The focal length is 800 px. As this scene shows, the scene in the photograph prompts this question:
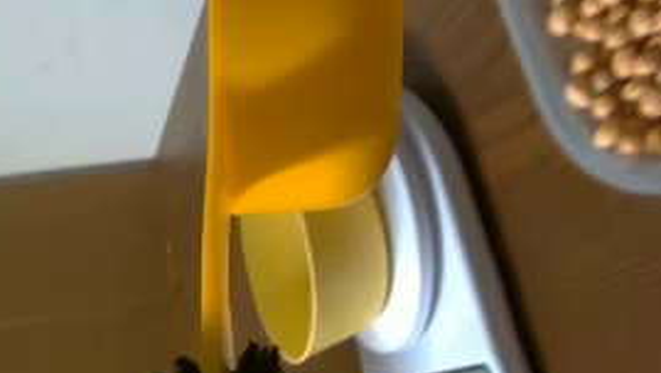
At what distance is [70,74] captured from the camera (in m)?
0.911

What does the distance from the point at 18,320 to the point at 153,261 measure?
0.709 feet

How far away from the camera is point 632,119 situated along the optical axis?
0.206m

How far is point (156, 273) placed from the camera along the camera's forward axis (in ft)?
3.915

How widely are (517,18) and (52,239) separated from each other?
3.426 ft

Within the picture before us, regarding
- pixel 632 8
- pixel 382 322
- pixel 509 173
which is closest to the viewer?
pixel 632 8

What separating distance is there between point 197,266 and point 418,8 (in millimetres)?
686

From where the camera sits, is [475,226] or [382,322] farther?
[382,322]

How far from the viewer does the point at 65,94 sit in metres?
0.958

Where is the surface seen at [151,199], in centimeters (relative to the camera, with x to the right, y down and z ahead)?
(-28.1, 2.1, 122.4)

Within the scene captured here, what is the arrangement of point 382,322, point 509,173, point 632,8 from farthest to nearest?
point 382,322
point 509,173
point 632,8

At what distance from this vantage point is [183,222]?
1.087 meters

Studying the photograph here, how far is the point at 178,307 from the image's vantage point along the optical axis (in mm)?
1182

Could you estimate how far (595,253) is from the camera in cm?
33.0

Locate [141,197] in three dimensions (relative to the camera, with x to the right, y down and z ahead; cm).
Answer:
(-29.6, 1.7, 122.0)

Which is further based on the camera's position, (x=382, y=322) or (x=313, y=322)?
(x=382, y=322)

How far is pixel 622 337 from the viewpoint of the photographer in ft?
1.063

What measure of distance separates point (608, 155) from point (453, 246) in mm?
178

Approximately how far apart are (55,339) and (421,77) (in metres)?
0.861

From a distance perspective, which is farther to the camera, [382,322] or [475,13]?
[382,322]

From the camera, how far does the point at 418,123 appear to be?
15.75 inches

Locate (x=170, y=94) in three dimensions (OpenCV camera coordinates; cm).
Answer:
(-21.2, -12.2, 103.2)

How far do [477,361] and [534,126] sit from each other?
10.9cm
